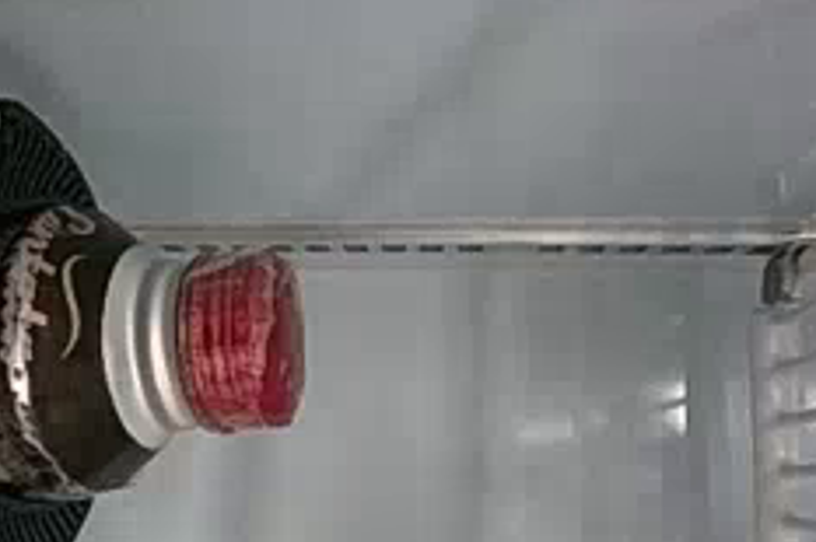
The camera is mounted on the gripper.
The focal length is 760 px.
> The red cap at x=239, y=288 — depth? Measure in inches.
Its depth is about 5.0 inches.
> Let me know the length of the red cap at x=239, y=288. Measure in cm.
Roughly 3.1 centimeters.
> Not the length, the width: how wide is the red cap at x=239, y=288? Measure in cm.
Around 2.1 centimeters, I'd say.
